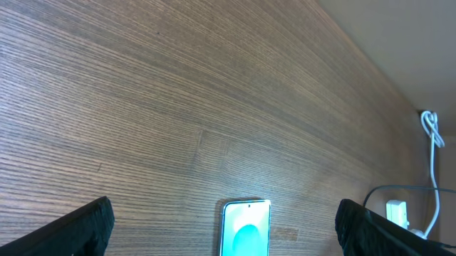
Operator: Checking alignment with the phone near [246, 214]: does the arm go left or right? Tell me briefly.
Robot: Right for the phone near [246, 214].
